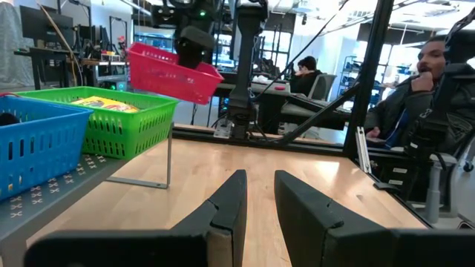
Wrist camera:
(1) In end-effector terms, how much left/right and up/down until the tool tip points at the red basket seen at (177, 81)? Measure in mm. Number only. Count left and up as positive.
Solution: [+119, +2]
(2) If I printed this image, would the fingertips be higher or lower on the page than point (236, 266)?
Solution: higher
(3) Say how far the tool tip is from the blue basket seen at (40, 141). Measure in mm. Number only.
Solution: 177
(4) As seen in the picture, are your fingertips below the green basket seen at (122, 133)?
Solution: yes
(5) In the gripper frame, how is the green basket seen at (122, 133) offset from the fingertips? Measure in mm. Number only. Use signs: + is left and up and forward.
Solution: [+132, -28, +138]
